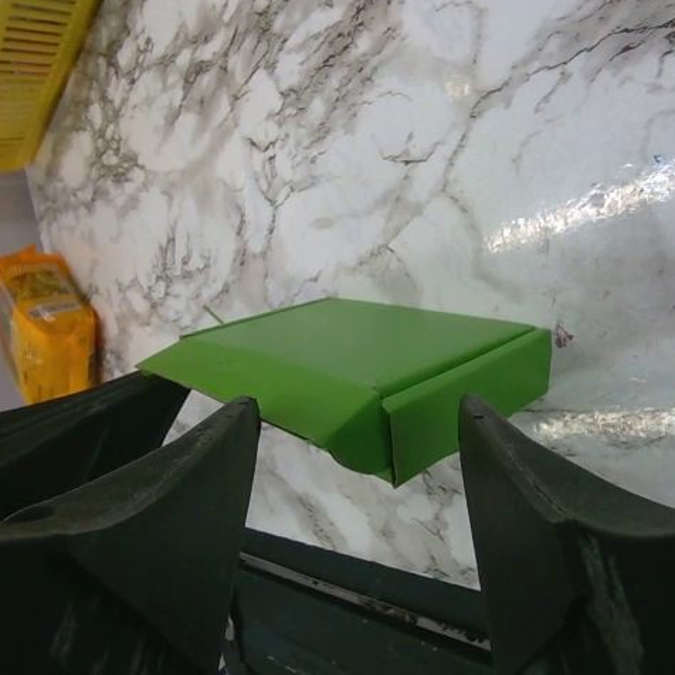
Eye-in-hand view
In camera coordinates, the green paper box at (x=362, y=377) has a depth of 16 centimeters.
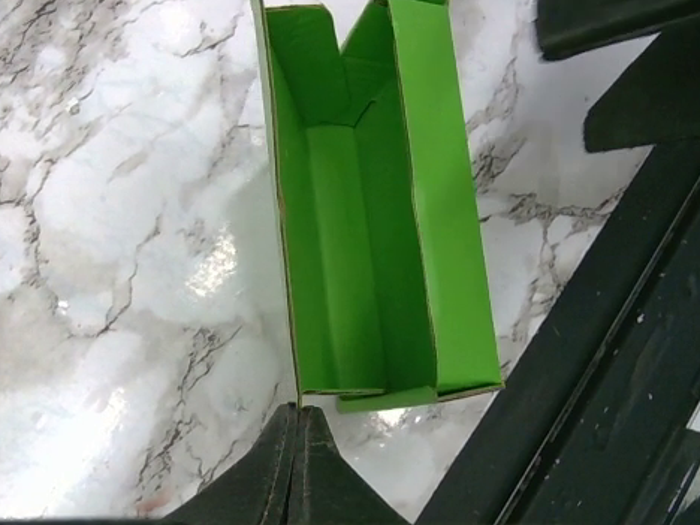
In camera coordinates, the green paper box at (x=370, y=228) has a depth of 24 centimeters.
